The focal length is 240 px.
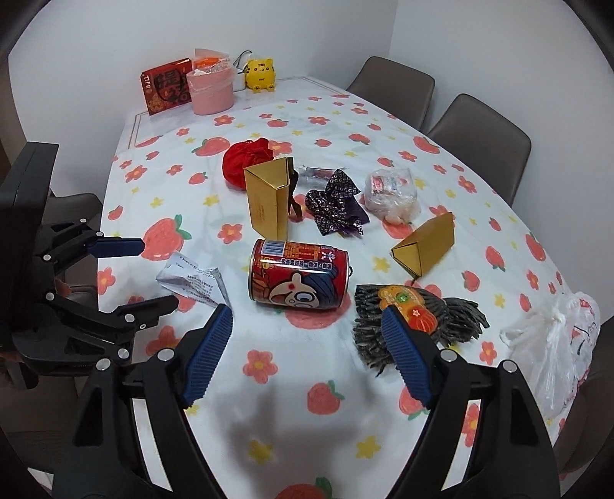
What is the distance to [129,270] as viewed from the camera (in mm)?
253

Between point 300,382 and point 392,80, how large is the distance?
3.839ft

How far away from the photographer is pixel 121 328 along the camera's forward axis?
0.10 meters

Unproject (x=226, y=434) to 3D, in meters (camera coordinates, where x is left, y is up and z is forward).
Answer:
(0.075, -0.178, 0.161)

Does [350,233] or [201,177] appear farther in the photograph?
[201,177]

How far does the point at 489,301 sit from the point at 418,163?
1.052 ft

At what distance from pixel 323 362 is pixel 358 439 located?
9.2 centimetres

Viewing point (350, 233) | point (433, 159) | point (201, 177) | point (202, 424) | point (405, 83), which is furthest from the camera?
point (405, 83)

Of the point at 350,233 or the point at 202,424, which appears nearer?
the point at 202,424

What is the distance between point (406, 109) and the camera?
0.85 meters

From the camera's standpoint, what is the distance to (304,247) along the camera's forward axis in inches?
8.64

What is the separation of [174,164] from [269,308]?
351 millimetres

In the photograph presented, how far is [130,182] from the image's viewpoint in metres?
0.36

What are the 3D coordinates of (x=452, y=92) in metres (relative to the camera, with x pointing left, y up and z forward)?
(-0.668, 0.705, 0.748)

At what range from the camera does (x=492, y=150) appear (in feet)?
2.14

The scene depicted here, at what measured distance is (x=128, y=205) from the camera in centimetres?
32.3

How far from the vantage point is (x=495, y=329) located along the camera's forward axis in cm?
23.4

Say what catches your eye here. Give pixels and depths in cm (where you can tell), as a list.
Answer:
- clear plastic bag (392,192)
- orange card label (418,319): 19.7 cm
- crumpled dark purple wrapper (338,209): 30.3 cm
- white plastic bag (557,346)
- tall gold card box (269,200): 23.5 cm
- tipped gold box (426,246): 25.6 cm
